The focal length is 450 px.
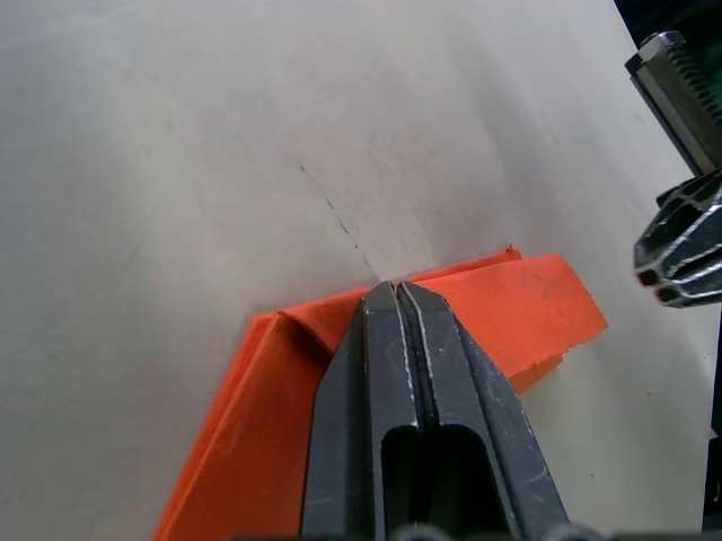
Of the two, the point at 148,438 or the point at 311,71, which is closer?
the point at 148,438

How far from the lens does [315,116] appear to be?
12.8cm

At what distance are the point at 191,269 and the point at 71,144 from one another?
0.03 metres

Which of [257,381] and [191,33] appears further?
[191,33]

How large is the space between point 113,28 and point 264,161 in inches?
1.70

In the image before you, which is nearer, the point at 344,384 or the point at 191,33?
the point at 344,384

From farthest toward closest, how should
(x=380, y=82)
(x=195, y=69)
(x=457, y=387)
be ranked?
1. (x=380, y=82)
2. (x=195, y=69)
3. (x=457, y=387)

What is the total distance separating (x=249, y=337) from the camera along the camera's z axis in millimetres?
91

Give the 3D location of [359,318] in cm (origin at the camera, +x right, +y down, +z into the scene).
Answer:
(0.0, 0.8, 7.7)

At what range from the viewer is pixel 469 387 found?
0.07 m

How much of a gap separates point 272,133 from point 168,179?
0.03m

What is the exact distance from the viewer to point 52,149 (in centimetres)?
8.3

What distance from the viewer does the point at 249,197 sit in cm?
10.5

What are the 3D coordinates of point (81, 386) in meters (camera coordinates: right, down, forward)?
(-0.047, 0.020, 0.075)

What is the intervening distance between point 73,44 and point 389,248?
0.287ft

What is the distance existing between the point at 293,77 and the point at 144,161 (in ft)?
0.18

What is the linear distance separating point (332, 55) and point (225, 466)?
0.12 meters

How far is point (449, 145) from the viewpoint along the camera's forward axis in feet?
0.54

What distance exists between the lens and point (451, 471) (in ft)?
0.20

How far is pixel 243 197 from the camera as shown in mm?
104

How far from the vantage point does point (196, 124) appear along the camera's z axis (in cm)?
10.4

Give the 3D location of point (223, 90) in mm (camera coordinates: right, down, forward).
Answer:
(-35, -45, 112)

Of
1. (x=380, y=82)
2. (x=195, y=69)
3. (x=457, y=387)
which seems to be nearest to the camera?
(x=457, y=387)
